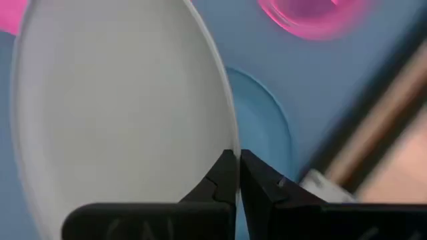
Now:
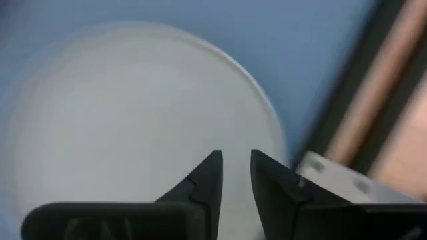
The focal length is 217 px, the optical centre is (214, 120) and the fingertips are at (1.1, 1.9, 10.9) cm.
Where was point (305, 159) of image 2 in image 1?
[309, 175]
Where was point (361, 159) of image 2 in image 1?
[351, 181]
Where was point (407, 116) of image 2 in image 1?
[391, 156]
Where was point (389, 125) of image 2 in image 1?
[377, 161]
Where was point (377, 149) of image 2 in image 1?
[364, 176]
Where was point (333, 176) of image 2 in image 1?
[327, 191]
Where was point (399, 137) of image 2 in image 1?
[383, 171]
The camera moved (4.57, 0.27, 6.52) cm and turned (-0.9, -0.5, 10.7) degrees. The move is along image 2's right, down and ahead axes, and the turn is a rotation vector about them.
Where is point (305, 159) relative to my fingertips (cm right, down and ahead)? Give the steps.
Match in image 1: (309, 175)
Lens distortion: small
With the camera's turn undone = (309, 175) rotated by (0.9, 0.5, -10.7) degrees = (319, 153)
Parallax in x = 319 - 305 = 14 px
Pixels from centre = 319 - 214 = 105 px
Depth = (focal length * move right - pixels from centre * move ahead) / parallax = (217 * 4.57 - 105 * 6.52) / 14 = (991.69 - 684.6) / 14 = 307.09 / 14 = 21.9 cm
Right of the camera = (x - centre x) * depth / focal length = (305 - 214) * 21.9 / 217 = 9.2 cm
Down from the camera = (y - centre y) * depth / focal length = (159 - 120) * 21.9 / 217 = 3.9 cm
Offset = (right, down, depth) - fingertips = (9.2, 3.9, 21.9) - (1.1, 1.9, 10.9) = (8.1, 2.0, 11.0) cm
Would closing now pinch that exact spot? no
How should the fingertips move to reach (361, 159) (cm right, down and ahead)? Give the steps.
Match in image 1: (351, 181)
Lens distortion: small
With the camera's turn undone = (351, 181) rotated by (0.9, 0.5, -10.7) degrees = (362, 151)
Parallax in y = 151 - 159 = -8 px, too small to triangulate
Estimated depth: about 22.4 cm
Right of the camera = (x - centre x) * depth / focal length = (361 - 214) * 22.4 / 217 = 15.2 cm
Down from the camera = (y - centre y) * depth / focal length = (159 - 120) * 22.4 / 217 = 4.0 cm
Offset = (right, down, depth) - fingertips = (15.2, 4.0, 22.4) - (1.1, 1.9, 10.9) = (14.1, 2.1, 11.5) cm
Would closing now pinch that exact spot? no
